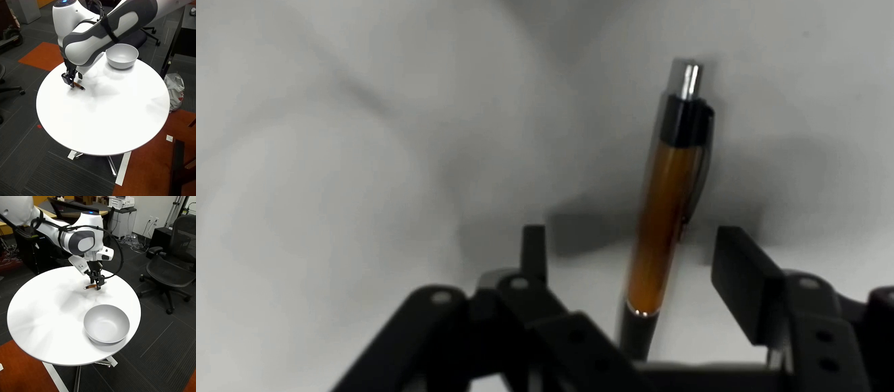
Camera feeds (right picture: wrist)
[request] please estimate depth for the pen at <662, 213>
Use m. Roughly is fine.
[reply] ~0.16m.
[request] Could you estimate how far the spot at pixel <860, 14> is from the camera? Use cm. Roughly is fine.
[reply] ~14cm.
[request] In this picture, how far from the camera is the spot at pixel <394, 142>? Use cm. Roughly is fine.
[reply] ~16cm.
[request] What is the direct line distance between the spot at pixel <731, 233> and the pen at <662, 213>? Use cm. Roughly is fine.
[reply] ~2cm.
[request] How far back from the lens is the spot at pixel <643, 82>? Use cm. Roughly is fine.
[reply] ~15cm.
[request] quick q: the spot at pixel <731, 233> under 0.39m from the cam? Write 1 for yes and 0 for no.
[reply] 1
